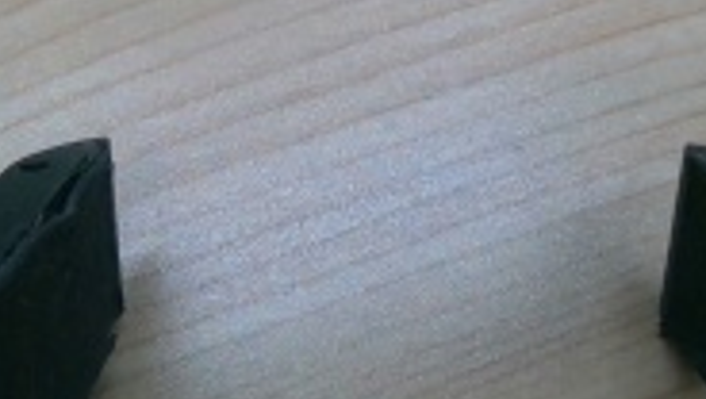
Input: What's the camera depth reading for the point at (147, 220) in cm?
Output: Looks like 11.2 cm.
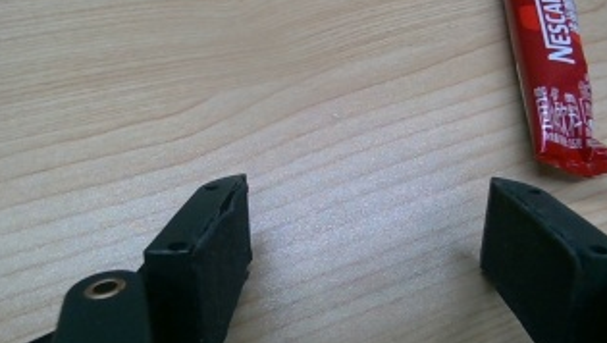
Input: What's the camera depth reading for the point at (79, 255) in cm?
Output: Looks like 11.1 cm.
